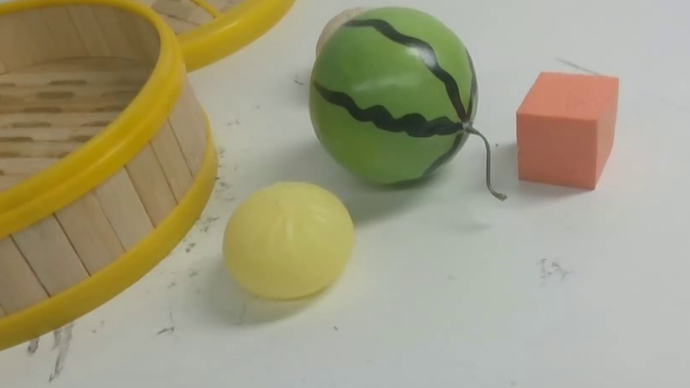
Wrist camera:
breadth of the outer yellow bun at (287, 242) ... 5.4 cm
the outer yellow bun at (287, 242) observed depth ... 30.9 cm
